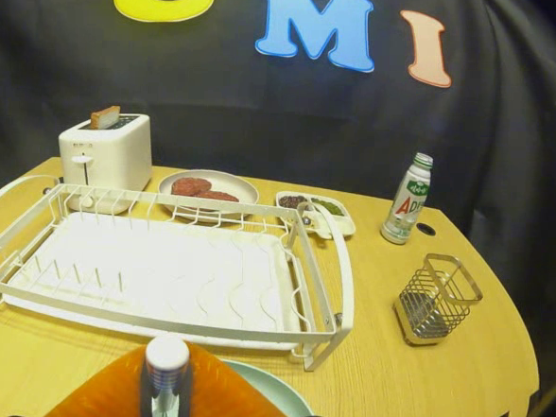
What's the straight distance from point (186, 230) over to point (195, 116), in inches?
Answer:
17.7 in
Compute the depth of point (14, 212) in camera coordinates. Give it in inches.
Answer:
16.8 in
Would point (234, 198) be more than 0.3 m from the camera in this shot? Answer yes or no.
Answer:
Yes
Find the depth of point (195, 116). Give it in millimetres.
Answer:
786 mm
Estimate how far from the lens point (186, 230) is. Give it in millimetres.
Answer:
486 mm
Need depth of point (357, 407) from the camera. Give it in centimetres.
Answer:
24.4 cm
